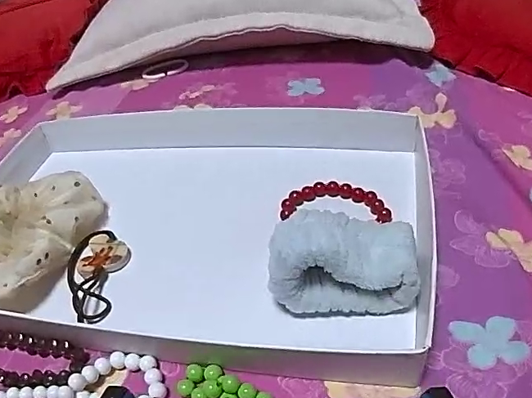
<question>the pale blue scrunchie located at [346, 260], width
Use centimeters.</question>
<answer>7.6cm</answer>
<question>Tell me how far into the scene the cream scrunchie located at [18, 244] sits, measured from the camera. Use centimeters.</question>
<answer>30.5cm</answer>
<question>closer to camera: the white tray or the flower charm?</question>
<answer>the white tray</answer>
